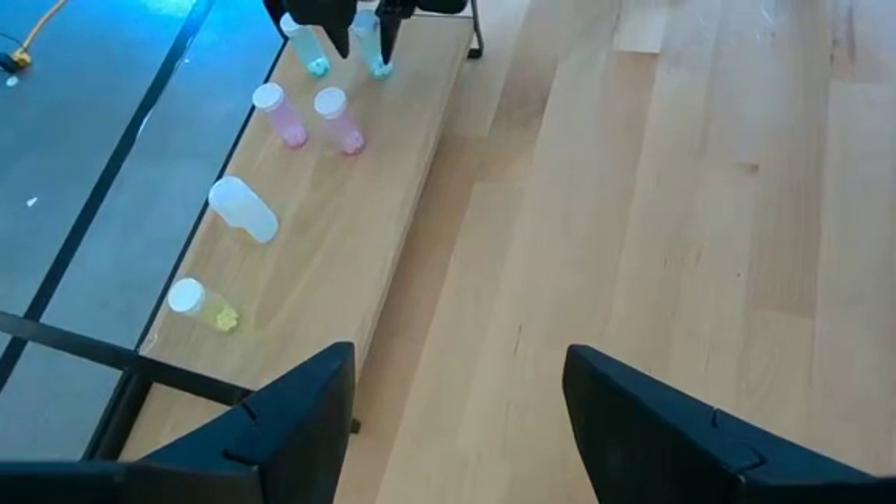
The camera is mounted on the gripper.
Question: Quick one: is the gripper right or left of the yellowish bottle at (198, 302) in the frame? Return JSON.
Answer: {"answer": "right"}

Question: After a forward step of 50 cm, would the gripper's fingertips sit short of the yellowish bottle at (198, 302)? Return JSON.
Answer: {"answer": false}

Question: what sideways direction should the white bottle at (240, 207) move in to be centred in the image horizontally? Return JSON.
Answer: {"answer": "right"}

